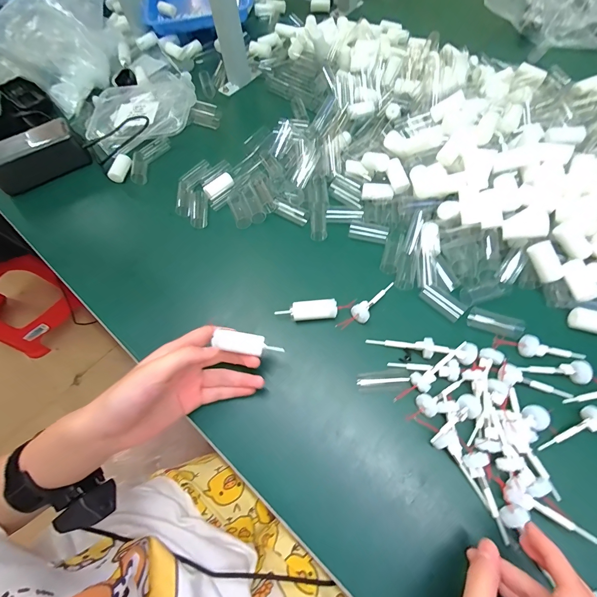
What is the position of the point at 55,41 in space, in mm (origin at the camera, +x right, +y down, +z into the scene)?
(-429, -453, 541)

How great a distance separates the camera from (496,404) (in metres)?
0.288

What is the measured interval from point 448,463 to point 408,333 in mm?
127

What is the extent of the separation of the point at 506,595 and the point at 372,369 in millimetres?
188

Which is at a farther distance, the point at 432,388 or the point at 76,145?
the point at 76,145

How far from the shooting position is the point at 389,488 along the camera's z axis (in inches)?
10.79

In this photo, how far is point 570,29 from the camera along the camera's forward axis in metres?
0.563

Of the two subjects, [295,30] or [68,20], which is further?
[295,30]

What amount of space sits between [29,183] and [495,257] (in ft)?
2.161

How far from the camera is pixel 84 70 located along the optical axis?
54.4 centimetres

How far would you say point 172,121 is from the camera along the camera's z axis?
0.494 m

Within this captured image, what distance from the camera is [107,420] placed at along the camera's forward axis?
0.785 ft

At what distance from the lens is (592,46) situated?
571 millimetres

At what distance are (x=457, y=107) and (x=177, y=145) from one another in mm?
414

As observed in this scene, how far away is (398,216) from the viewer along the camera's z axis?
39.3 centimetres

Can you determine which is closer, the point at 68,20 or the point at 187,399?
the point at 187,399

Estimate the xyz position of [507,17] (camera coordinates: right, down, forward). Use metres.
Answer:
(0.403, -0.541, 0.591)

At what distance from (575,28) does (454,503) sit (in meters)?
0.826

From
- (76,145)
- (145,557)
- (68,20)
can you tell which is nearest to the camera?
(145,557)

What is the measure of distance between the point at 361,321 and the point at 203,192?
28.3cm

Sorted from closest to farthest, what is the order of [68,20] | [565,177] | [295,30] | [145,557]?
1. [145,557]
2. [565,177]
3. [68,20]
4. [295,30]

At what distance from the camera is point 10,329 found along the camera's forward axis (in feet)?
3.282

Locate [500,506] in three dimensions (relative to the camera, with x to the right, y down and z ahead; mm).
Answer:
(173, 178, 263)
